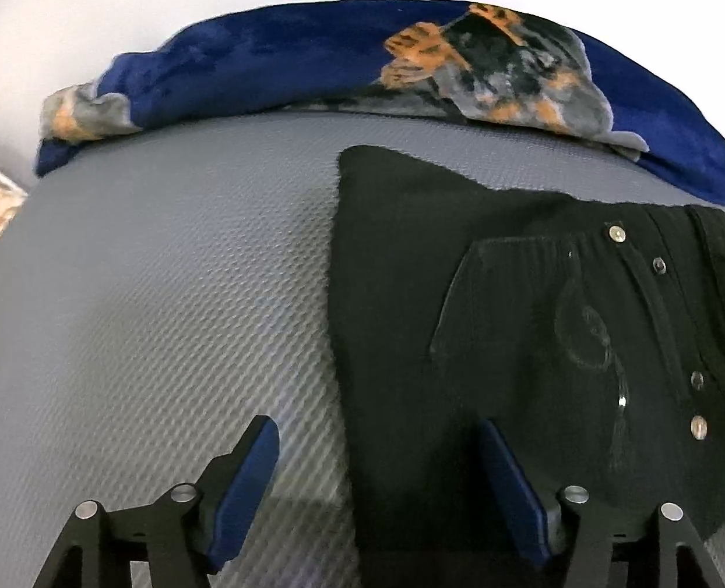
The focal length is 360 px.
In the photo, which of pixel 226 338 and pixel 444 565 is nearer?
pixel 444 565

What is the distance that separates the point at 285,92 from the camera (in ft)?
0.922

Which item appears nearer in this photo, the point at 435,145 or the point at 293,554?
the point at 293,554

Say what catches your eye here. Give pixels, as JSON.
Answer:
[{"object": "grey mesh mat", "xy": [143, 312]}]

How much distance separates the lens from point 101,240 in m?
0.211

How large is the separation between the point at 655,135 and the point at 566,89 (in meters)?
0.120

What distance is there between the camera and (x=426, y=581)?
86mm

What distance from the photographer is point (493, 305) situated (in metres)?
0.138

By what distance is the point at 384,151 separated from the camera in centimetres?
17.4

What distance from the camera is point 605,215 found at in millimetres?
165

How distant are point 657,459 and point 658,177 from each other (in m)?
0.361

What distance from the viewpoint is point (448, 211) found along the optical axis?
15.8cm

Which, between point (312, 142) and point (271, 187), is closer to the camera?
point (271, 187)

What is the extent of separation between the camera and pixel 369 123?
0.973 ft

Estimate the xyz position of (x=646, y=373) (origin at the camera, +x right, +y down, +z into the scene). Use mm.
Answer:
(125, 32, 119)

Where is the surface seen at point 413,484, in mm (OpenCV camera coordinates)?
(16, 61, 103)

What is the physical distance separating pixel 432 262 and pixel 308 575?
13.3 cm

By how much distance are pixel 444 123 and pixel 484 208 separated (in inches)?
7.36
